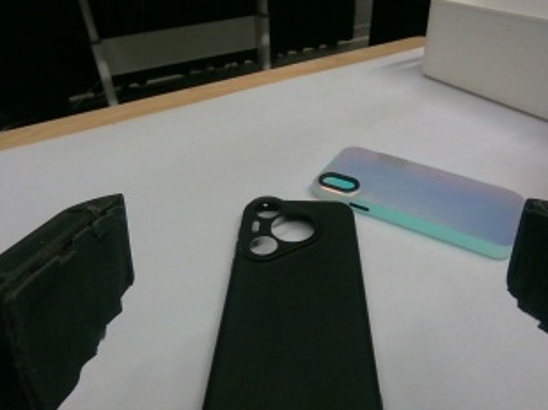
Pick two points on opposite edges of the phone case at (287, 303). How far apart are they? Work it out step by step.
Physical size ≈ 7.5 cm
Endpoints: (226, 303), (366, 303)
Size in pixels = 366 − 226 = 140 px
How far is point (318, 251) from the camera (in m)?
0.24
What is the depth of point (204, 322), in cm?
21.0
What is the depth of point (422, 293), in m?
0.22
